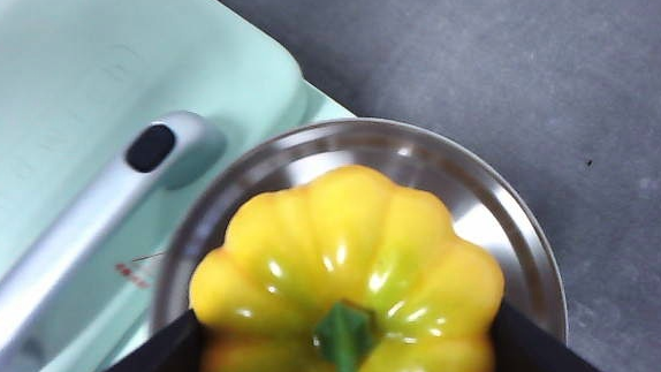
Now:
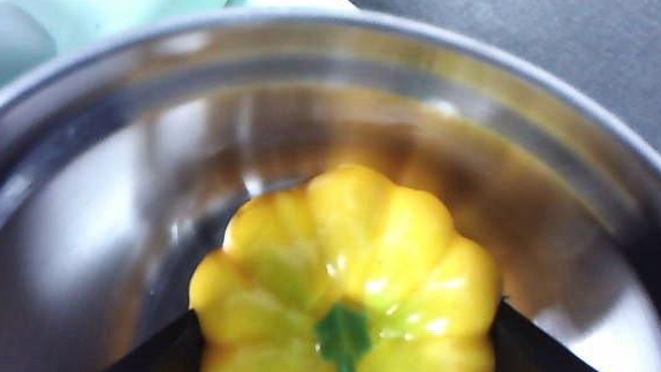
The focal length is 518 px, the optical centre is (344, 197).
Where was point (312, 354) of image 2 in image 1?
moved
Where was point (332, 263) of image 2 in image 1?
moved
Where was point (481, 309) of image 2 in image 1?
moved
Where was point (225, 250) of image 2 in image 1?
moved
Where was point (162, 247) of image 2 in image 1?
hidden
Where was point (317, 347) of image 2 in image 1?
moved
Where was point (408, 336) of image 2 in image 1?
moved
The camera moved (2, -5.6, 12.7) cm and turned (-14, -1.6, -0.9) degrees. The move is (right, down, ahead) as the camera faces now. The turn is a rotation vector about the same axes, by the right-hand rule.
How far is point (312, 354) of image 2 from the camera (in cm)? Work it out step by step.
In image 1: it moved, so can't triangulate
Depth by eye: about 10.4 cm
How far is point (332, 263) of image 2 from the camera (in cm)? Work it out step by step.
In image 1: it moved, so can't triangulate
Depth by eye: about 10.9 cm
